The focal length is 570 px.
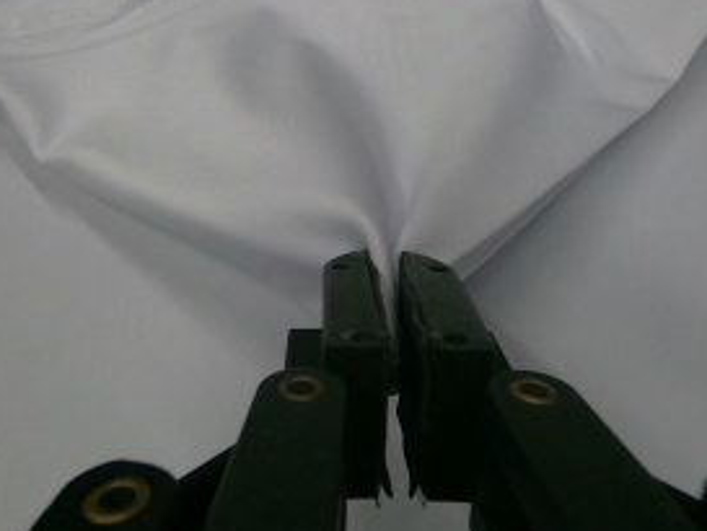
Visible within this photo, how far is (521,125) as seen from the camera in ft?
0.437

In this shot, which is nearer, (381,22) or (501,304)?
(501,304)

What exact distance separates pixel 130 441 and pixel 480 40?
0.132 metres

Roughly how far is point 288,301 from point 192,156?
45 millimetres

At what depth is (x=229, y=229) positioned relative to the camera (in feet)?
0.389

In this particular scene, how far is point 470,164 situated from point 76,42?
0.397 feet

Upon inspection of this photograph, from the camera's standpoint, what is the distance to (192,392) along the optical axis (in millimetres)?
129

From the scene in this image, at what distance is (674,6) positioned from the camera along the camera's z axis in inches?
6.15

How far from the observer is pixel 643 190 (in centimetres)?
14.8

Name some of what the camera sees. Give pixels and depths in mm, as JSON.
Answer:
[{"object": "taut point", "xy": [389, 237], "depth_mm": 110}]

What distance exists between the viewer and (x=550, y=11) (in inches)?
6.37

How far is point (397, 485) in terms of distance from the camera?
0.324 ft

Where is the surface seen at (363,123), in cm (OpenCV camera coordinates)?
(0.2, -3.4, 13.5)

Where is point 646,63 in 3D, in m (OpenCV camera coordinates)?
(0.076, -0.053, 0.148)

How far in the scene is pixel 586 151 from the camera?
0.439ft

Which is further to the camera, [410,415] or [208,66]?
[208,66]

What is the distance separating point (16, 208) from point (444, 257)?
4.75 inches

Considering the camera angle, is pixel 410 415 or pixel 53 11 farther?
pixel 53 11
